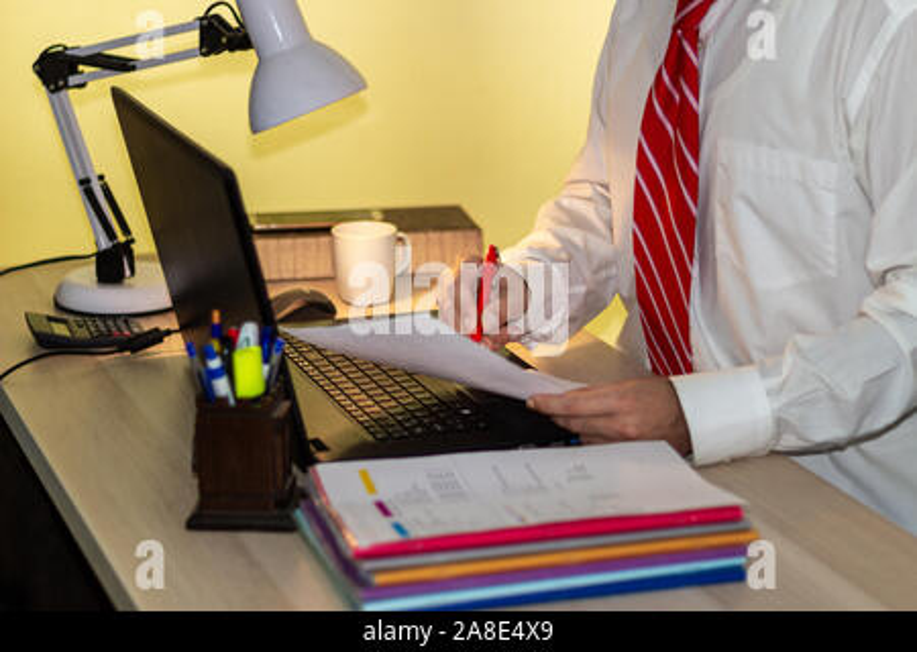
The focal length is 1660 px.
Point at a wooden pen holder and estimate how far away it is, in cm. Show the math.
Pixel: (245, 465)
Opposite edges: (241, 528), (247, 402)
Apparent span = sqrt((247 - 241)^2 + (528 - 402)^2) = 126 px
Actual span: about 9.6 cm
Depth = focal length * actual span / apparent span = 1660 * 9.6 / 126 = 126.5 cm
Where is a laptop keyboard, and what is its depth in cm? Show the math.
Pixel: (386, 396)
Opposite edges: (286, 353), (488, 428)
Apparent span = sqrt((488 - 286)^2 + (428 - 353)^2) = 215 px
Actual span: about 19.1 cm
Depth = focal length * actual span / apparent span = 1660 * 19.1 / 215 = 147.5 cm
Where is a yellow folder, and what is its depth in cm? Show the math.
Pixel: (561, 559)
Opposite edges: (373, 579), (757, 534)
Apparent span = sqrt((757 - 373)^2 + (579 - 534)^2) = 387 px
Actual span: about 27.3 cm
Depth = focal length * actual span / apparent span = 1660 * 27.3 / 387 = 117.1 cm
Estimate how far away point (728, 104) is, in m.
1.590
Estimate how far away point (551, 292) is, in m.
1.779
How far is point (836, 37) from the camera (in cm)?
147.9
